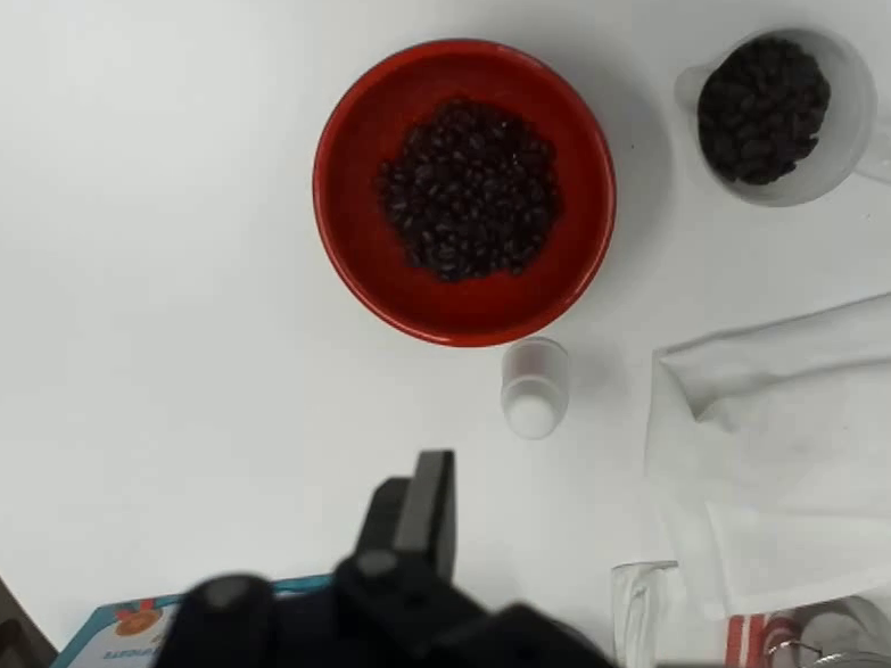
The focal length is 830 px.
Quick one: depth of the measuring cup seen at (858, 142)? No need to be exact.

16 inches

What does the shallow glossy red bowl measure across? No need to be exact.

6 inches

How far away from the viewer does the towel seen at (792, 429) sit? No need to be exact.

20 inches

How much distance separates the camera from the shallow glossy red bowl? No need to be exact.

19 inches

